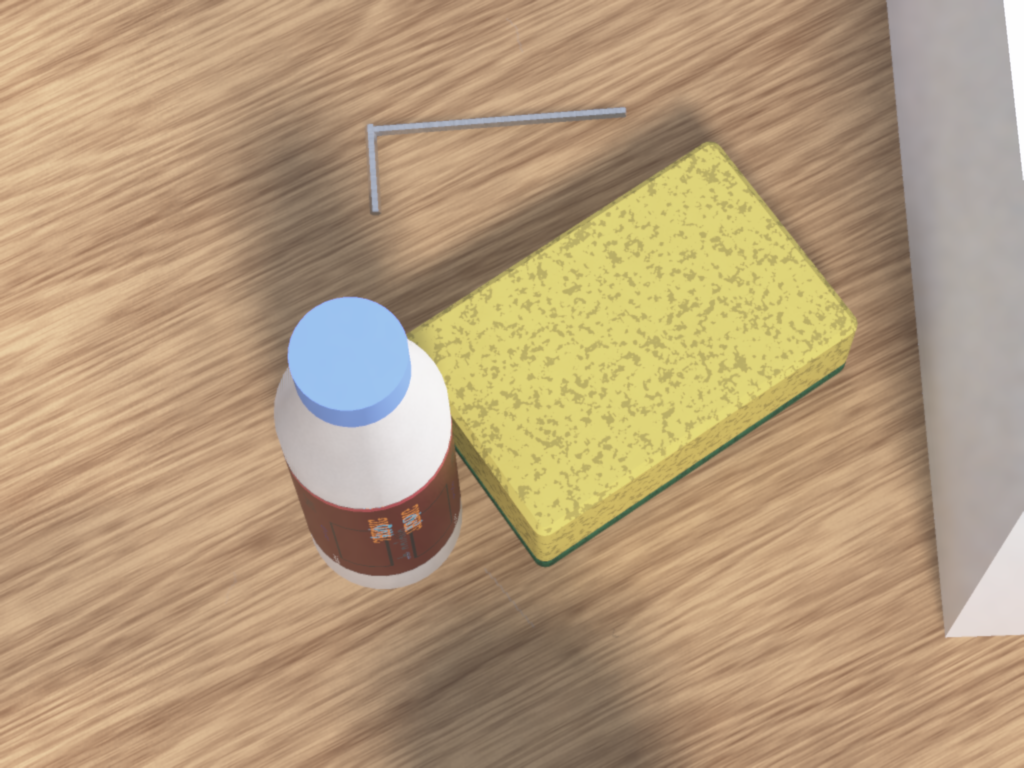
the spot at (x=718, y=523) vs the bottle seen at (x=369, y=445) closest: The bottle seen at (x=369, y=445)
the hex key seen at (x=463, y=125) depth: 30.8 in
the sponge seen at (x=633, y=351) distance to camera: 28.3 in
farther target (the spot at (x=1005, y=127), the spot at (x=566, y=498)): The spot at (x=566, y=498)
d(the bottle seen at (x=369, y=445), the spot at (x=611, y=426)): 4.2 in
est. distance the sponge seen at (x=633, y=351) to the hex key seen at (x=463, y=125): 4.3 in
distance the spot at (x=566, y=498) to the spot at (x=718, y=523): 2.3 in
